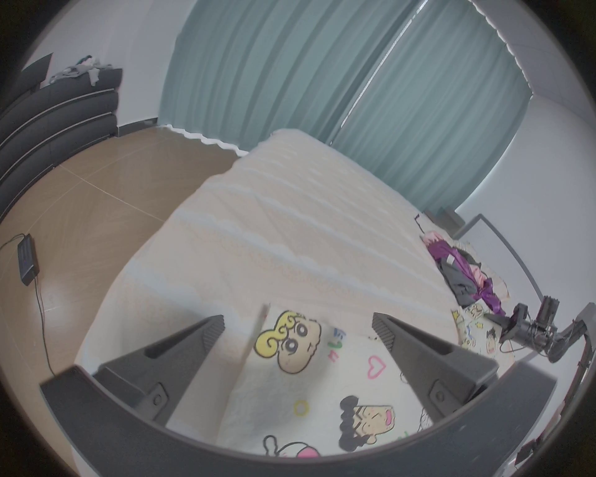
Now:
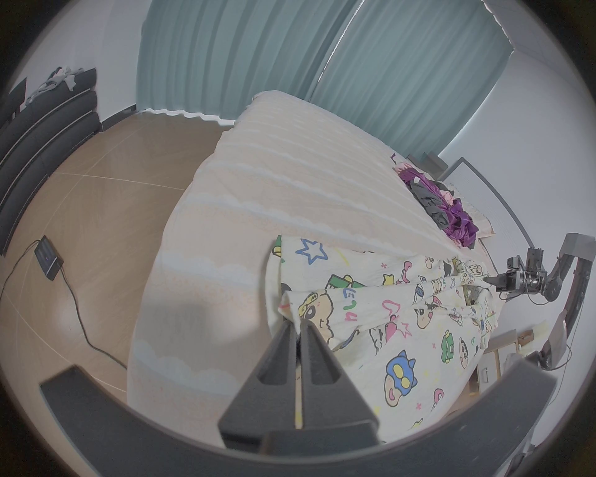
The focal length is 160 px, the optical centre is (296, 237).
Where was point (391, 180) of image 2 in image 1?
[424, 263]
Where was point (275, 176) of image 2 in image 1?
[245, 328]
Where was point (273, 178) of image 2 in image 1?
[239, 336]
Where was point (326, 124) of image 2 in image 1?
[348, 176]
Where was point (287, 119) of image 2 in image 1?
[302, 168]
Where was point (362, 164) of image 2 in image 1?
[393, 243]
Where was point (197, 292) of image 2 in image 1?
moved
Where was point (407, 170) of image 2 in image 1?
[437, 244]
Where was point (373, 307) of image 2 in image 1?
moved
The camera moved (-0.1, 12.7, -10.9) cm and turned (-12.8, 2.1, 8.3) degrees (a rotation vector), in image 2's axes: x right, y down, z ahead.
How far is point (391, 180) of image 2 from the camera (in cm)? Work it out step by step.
Same point in image 1: (424, 263)
Lens distortion: too large to triangulate
Estimated depth ≈ 45.6 cm
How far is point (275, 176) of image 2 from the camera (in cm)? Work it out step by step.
Same point in image 1: (245, 328)
Lens distortion: too large to triangulate
Estimated depth ≈ 21.4 cm
